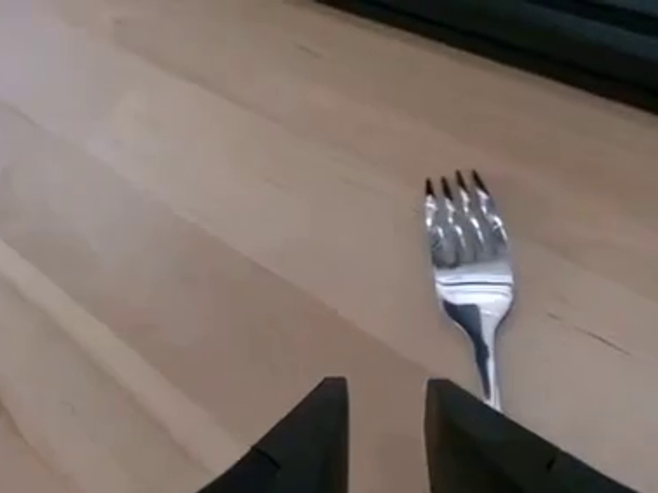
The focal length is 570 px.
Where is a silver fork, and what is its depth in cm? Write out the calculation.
Pixel: (467, 262)
Edge pixels: (437, 295), (515, 283)
Apparent span = sqrt((515 - 437)^2 + (295 - 283)^2) = 79 px
True span ≈ 2.2 cm
Distance = focal length * true span / apparent span = 570 * 2.2 / 79 = 15.9 cm
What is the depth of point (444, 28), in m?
0.195
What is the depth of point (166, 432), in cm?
18.0
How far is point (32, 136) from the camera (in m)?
0.248
